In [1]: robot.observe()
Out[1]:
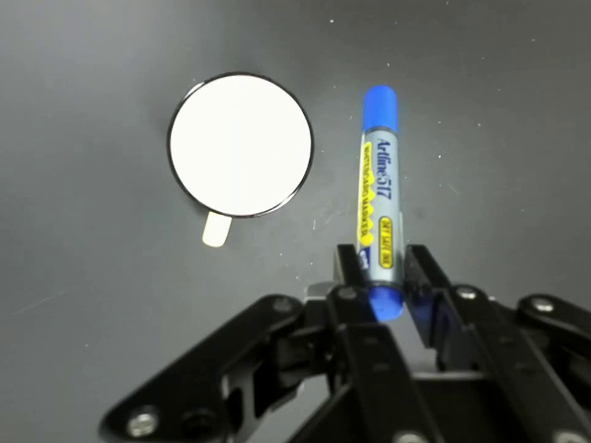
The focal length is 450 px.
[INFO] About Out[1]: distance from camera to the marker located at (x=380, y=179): 20.0 cm
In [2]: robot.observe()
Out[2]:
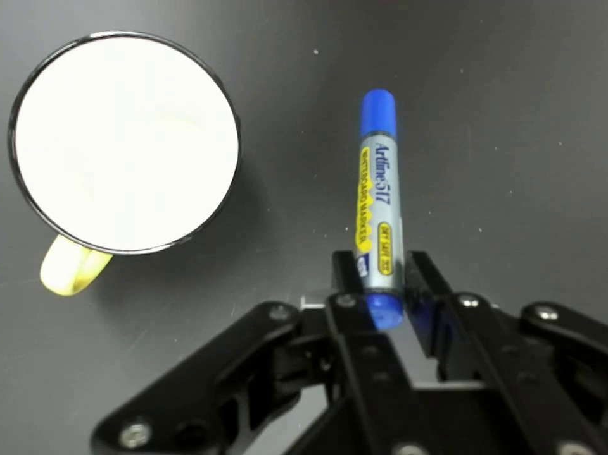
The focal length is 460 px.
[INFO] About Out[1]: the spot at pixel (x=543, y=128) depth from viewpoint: 41.8 cm
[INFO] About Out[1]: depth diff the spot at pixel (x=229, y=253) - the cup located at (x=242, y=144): 10.9 cm
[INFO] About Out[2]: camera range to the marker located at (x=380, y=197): 19.6 cm
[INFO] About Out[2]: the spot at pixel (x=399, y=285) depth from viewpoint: 17.1 cm
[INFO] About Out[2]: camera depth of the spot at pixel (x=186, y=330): 28.8 cm
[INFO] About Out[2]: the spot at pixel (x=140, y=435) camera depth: 8.0 cm
